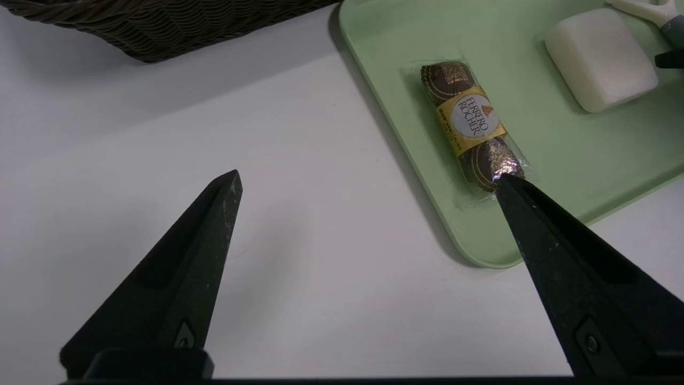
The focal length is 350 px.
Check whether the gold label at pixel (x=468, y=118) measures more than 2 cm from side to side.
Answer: yep
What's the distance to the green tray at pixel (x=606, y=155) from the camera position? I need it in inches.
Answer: I'd estimate 11.7 in.
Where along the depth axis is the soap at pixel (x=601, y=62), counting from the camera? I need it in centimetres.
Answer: The camera is 28.9 cm from the soap at pixel (x=601, y=62).
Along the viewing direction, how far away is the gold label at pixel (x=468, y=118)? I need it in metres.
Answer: 0.260 m, roughly.
